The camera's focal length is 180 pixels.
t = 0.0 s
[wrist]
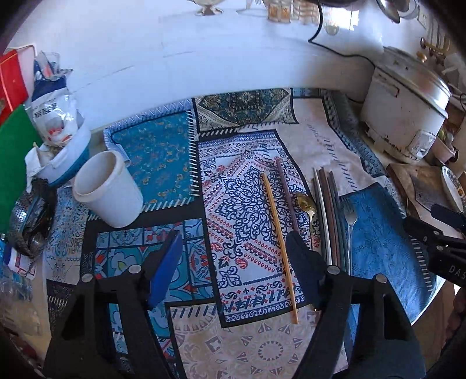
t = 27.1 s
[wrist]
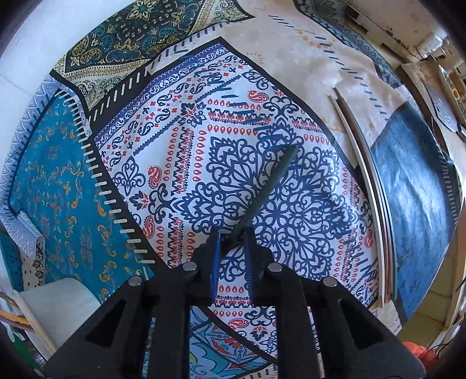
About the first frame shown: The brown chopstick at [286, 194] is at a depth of 0.271 meters.
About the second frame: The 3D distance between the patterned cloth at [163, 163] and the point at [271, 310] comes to 0.149 meters.
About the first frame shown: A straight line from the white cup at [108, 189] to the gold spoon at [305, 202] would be 0.280 meters long.
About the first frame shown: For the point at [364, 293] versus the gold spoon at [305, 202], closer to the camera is the point at [364, 293].
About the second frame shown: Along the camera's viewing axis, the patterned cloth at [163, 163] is 0.132 meters out.
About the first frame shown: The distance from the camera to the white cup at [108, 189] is 0.180 meters.
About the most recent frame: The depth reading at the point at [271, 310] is 0.121 meters.
